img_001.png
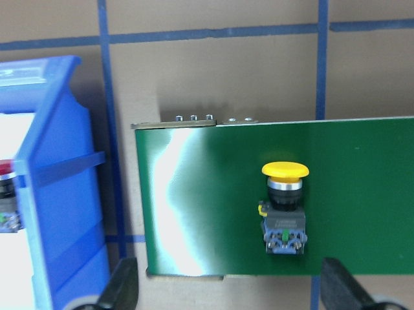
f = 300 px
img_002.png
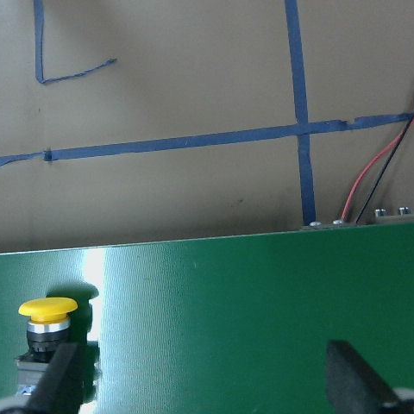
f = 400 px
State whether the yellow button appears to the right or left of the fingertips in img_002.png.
Left.

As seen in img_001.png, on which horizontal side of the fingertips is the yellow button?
Right.

